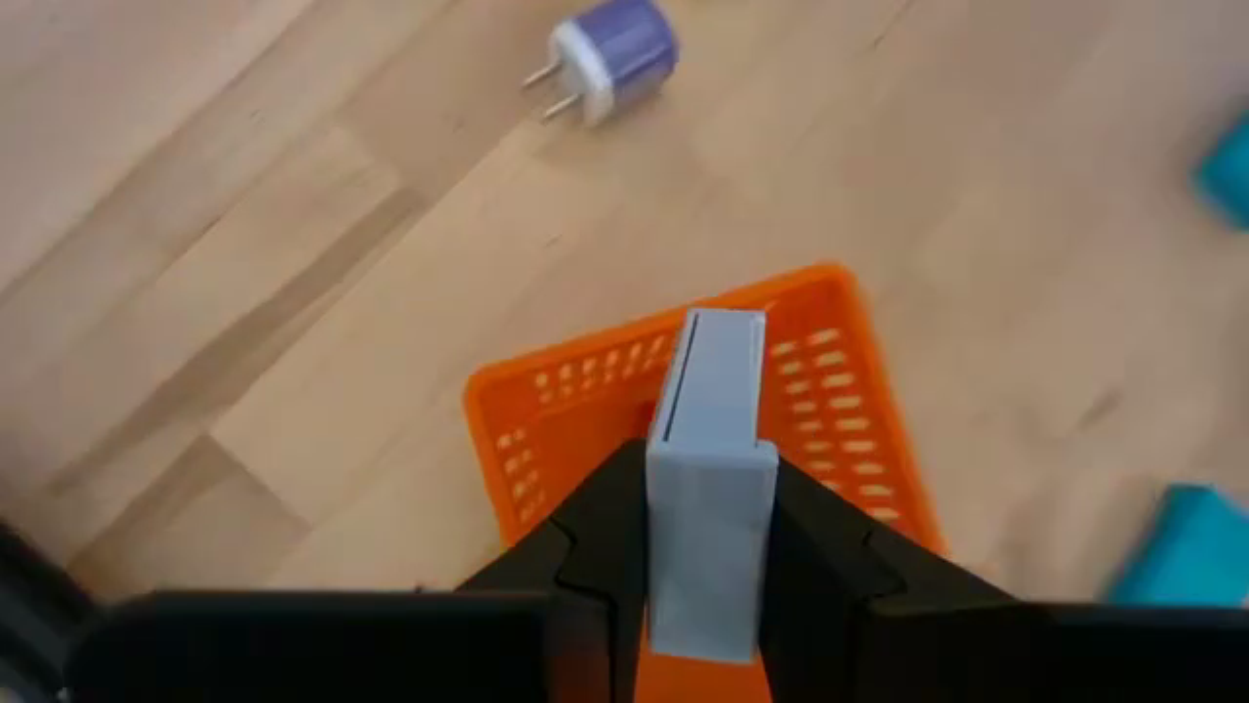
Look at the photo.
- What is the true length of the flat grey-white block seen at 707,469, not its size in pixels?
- 5.7cm
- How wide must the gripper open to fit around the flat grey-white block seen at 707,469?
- 1.6cm
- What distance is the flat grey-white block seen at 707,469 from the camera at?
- 7.8cm
